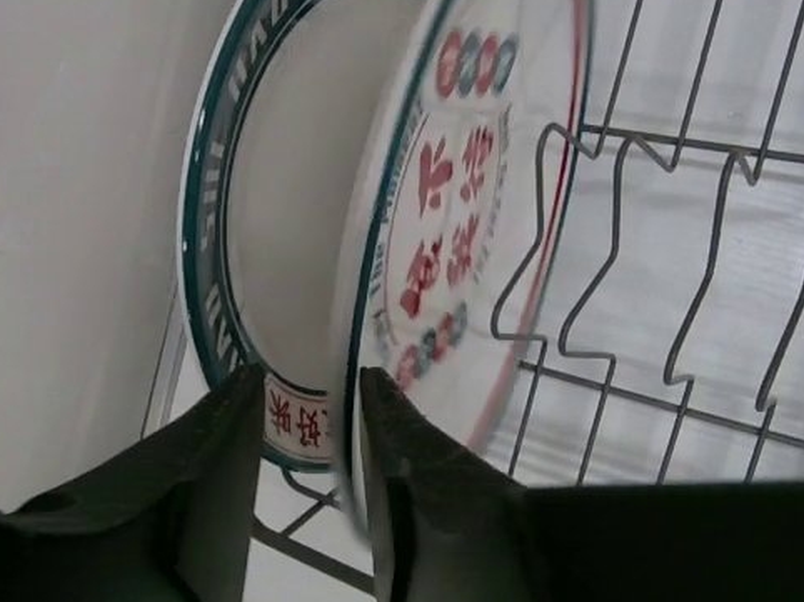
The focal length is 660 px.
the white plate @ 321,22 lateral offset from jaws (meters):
right 0.003
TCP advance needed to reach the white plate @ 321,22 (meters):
0.095
